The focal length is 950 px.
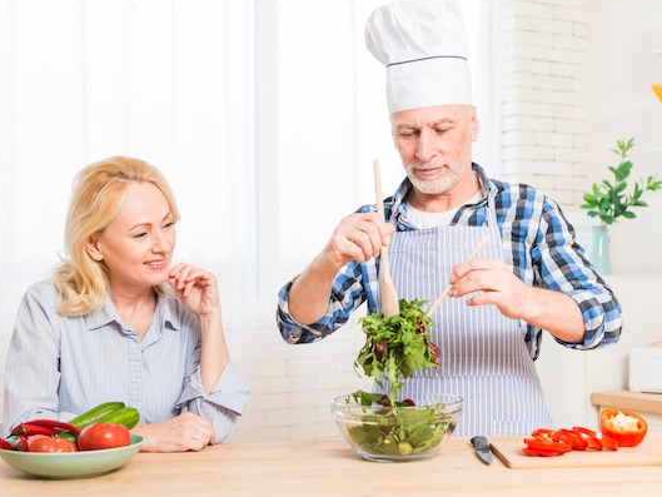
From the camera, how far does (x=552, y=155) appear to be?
5249mm

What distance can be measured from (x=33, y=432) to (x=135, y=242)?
0.81 metres

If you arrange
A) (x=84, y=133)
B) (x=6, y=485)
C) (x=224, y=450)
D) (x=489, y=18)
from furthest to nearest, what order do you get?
(x=489, y=18)
(x=84, y=133)
(x=224, y=450)
(x=6, y=485)

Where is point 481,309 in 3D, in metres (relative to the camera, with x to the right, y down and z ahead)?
(0.43, 0.18, 2.76)

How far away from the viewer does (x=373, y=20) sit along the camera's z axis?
2891mm

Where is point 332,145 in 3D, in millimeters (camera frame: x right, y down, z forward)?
(6, -508, 4728)

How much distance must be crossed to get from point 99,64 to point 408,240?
6.57 feet

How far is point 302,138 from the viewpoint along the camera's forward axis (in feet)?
15.3

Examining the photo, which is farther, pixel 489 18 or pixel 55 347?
pixel 489 18

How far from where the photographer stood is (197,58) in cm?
441

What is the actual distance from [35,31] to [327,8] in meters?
1.42

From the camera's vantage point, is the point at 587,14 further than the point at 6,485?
Yes

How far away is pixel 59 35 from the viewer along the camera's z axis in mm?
4123

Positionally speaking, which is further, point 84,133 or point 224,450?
point 84,133

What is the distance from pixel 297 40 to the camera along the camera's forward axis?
464cm

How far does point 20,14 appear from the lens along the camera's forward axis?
404cm

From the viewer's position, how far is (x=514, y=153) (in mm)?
5160

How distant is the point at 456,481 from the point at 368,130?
3.09 metres

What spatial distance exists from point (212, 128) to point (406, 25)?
71.1 inches

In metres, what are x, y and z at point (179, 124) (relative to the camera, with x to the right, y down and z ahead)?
(-0.69, -0.57, 4.36)

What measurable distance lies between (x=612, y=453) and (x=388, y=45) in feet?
4.51

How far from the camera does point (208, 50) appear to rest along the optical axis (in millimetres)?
4431

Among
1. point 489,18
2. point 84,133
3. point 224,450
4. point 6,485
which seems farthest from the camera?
point 489,18
